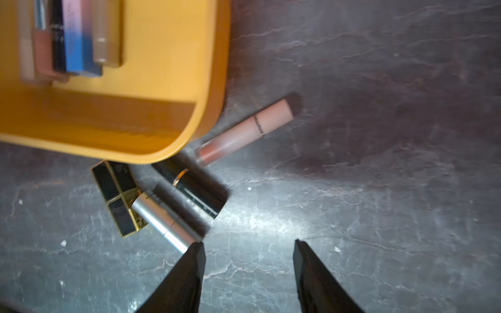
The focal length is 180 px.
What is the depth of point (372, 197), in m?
0.152
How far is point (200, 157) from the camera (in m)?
0.163
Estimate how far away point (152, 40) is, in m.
0.170
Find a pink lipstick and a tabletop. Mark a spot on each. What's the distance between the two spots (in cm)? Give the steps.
Pink lipstick: at (246, 129), depth ≈ 14.9 cm
Tabletop: at (379, 190), depth ≈ 15.1 cm
Difference in the image plane ≈ 12.4 cm
Depth difference = 15.1 − 14.9 = 0.2 cm
Total distance = √(difference in the image plane² + depth difference²) = √(12.4² + 0.2²) = 12.4 cm
